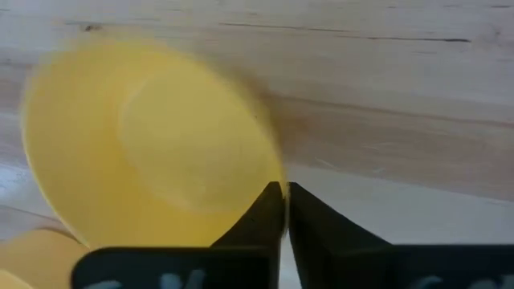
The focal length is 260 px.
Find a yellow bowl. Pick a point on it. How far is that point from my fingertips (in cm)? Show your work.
Where the fingertips would meet: pixel (283, 190), depth ≈ 10.9 cm
Yellow bowl: pixel (152, 152), depth ≈ 15.4 cm
Forward = object depth − fingertip depth = 15.4 − 10.9 = 4.5 cm
Right of the fingertips ≈ -7.3 cm
Down from the fingertips ≈ -1.5 cm
Distance = √(forward² + right² + down²) = √(4.5² + (-7.3)² + (-1.5)²) = 8.7 cm
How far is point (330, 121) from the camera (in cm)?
12.5
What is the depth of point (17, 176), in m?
0.205
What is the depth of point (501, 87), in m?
0.102
